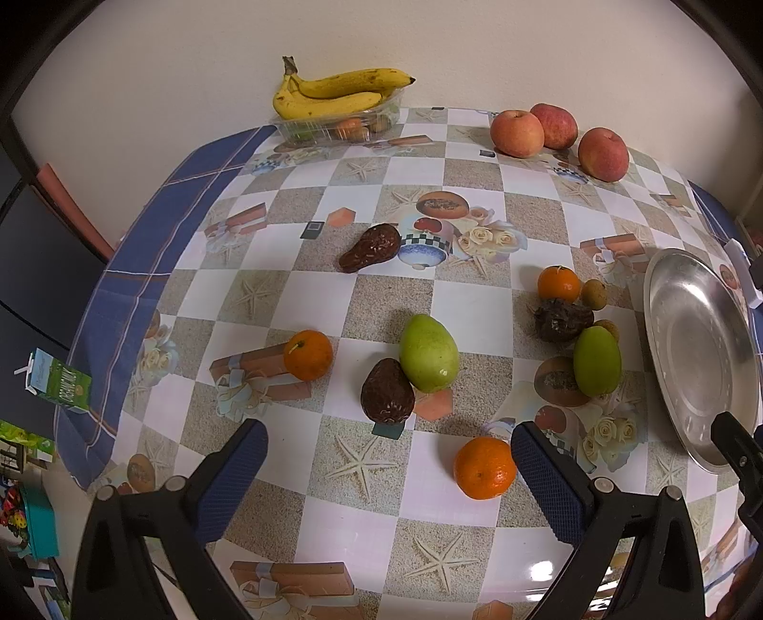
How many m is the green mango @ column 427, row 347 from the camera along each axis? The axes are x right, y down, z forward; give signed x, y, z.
(0.025, 0.007, 0.177)
